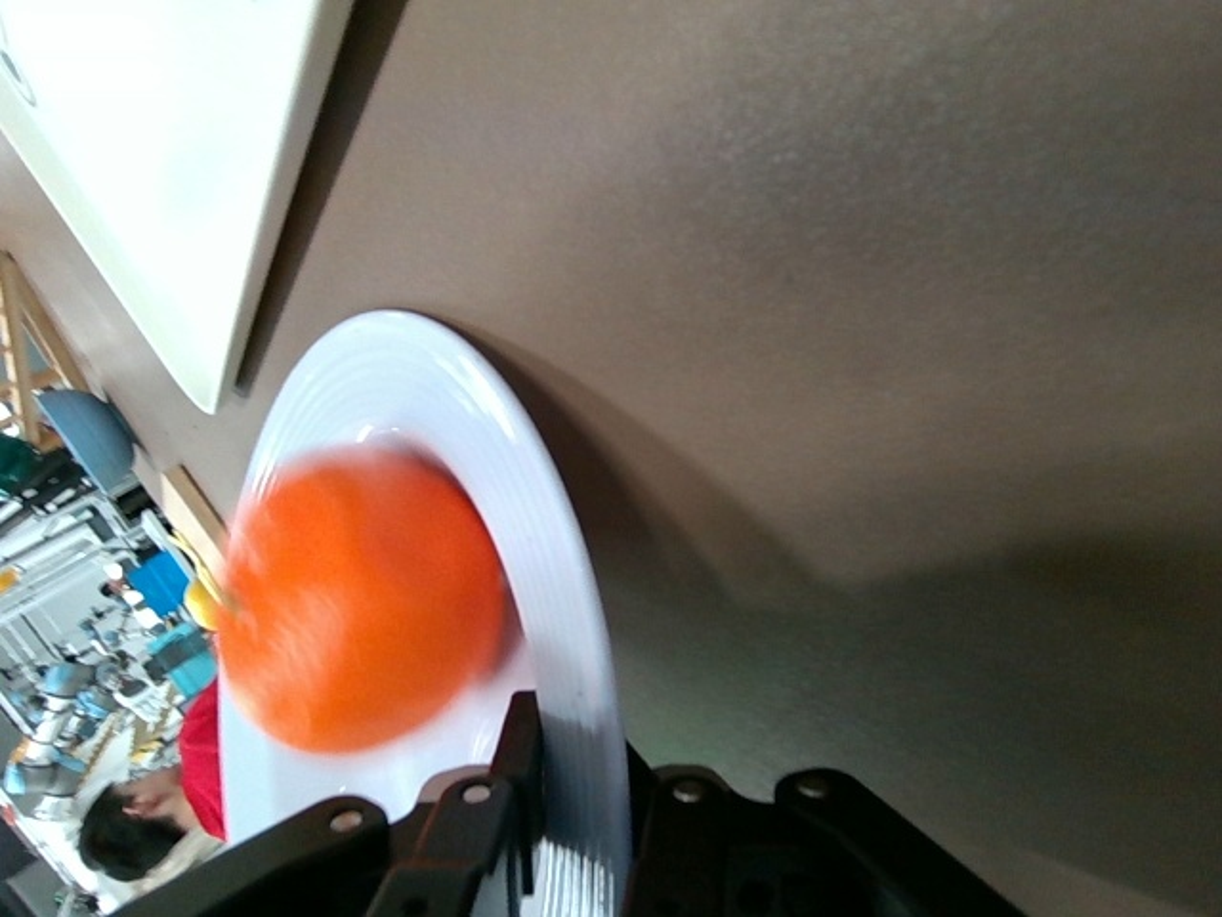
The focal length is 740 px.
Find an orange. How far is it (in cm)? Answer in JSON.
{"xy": [363, 616], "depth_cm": 14.9}
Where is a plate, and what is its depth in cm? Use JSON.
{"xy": [396, 377], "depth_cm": 17.3}
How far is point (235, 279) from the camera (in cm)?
25.0
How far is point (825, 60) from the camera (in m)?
0.078
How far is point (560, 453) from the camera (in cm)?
16.1
